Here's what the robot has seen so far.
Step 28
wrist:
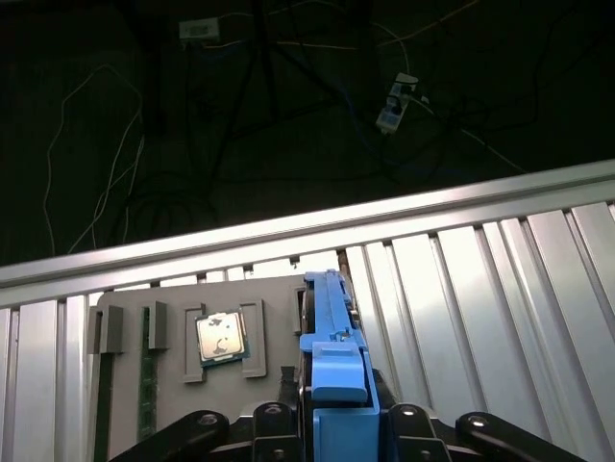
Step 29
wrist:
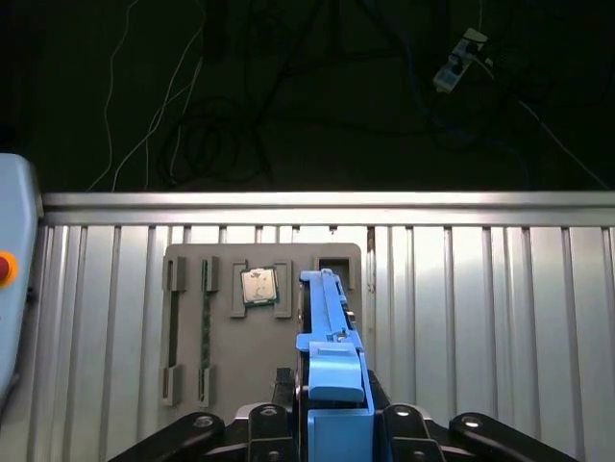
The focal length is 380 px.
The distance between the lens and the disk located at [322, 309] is 0.182 m.
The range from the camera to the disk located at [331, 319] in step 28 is 0.171 m.
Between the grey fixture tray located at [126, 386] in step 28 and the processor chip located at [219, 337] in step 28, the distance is 0.081 m.
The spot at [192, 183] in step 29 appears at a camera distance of 1.277 m.
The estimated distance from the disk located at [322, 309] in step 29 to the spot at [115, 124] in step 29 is 1.402 m.
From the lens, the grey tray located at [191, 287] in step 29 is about 0.396 m away.
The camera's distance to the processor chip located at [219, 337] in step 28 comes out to 0.285 m.
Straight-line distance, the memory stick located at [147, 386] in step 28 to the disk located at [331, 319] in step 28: 0.179 m.
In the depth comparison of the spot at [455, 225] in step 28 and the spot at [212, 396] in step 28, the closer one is the spot at [212, 396] in step 28.
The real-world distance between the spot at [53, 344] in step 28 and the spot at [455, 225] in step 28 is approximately 0.348 m.
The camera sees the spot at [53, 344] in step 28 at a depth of 0.306 m.
